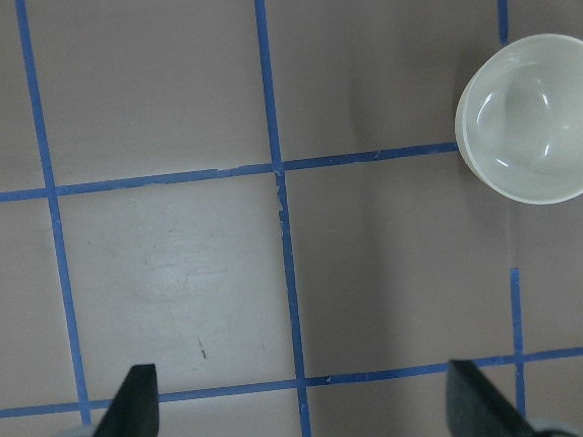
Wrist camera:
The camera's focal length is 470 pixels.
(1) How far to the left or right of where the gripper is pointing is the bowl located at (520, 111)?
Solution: For the bowl: 252 millimeters to the right.
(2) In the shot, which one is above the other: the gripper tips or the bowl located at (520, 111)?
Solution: In the shot, the bowl located at (520, 111) is above the gripper tips.
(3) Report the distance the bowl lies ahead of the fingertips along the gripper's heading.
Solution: Approximately 345 millimeters.
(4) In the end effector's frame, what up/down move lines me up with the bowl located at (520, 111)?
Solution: The gripper should go 114 millimeters up.
